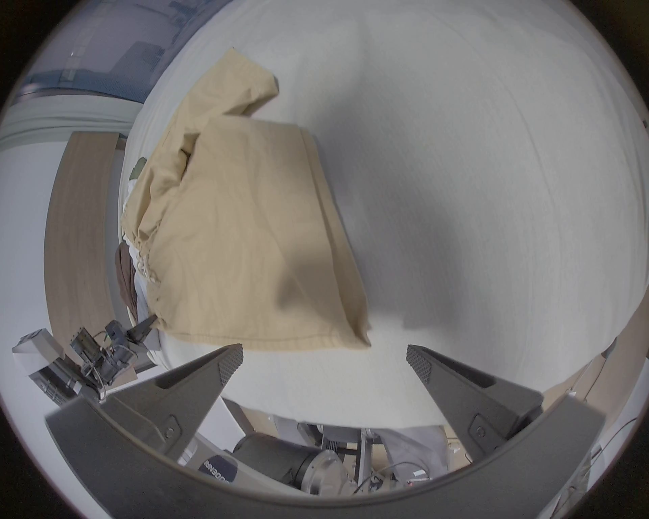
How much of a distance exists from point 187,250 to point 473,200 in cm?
29.8

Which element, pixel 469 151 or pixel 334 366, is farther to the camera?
pixel 334 366

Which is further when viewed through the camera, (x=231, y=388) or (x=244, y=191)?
(x=231, y=388)

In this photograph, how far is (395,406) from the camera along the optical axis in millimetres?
104

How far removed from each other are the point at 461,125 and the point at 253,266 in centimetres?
18.7

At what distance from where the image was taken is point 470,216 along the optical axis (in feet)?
0.249

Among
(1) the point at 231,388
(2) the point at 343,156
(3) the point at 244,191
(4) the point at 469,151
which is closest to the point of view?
(4) the point at 469,151

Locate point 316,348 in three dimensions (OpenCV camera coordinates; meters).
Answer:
(-0.005, 0.067, 0.125)

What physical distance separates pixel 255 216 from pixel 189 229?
5.08 inches

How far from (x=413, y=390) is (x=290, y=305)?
111 mm

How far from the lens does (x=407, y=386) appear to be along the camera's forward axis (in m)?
0.098

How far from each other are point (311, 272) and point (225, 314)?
0.135 m

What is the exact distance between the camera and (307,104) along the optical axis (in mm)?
112

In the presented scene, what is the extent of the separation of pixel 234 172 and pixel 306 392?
220mm

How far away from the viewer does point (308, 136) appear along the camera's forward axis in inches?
4.60

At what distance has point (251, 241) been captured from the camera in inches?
5.85

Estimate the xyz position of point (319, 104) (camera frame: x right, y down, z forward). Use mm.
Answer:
(-3, -120, 107)

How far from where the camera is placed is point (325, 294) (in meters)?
0.115

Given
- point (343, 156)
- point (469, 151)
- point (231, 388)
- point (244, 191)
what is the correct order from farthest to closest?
point (231, 388) > point (244, 191) > point (343, 156) > point (469, 151)

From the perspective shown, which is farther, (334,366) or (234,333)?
(234,333)

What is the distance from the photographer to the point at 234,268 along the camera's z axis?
0.539ft

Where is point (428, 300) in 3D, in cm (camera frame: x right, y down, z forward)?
(6.0, 2.2, 8.9)

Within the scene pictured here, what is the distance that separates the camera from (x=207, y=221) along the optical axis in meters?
0.176
